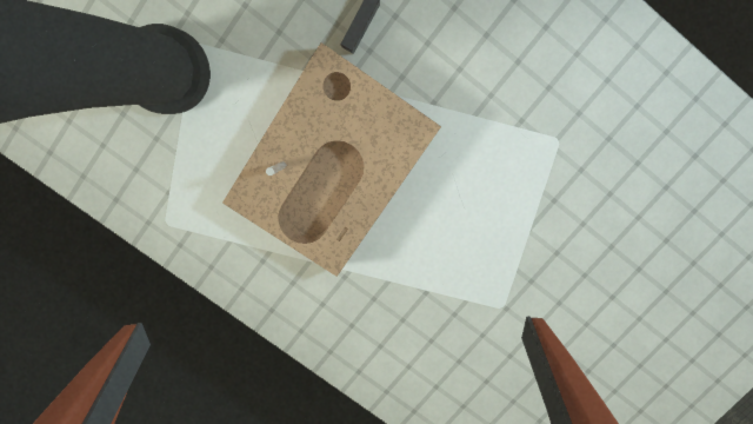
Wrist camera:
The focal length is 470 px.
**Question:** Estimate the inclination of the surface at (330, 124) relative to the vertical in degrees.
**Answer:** 90

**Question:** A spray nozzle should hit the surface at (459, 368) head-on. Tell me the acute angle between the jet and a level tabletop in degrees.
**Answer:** 90

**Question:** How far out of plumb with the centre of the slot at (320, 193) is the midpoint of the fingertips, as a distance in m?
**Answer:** 0.057

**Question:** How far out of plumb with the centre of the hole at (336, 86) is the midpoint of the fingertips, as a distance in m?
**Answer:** 0.090

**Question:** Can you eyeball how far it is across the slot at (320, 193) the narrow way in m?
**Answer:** 0.053

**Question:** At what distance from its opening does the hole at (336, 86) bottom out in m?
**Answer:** 0.019

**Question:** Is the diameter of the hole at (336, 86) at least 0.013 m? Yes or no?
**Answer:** Yes

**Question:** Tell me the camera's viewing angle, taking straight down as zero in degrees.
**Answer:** 12

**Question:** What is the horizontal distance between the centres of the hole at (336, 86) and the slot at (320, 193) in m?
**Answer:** 0.108

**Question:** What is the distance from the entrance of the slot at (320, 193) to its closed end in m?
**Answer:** 0.027

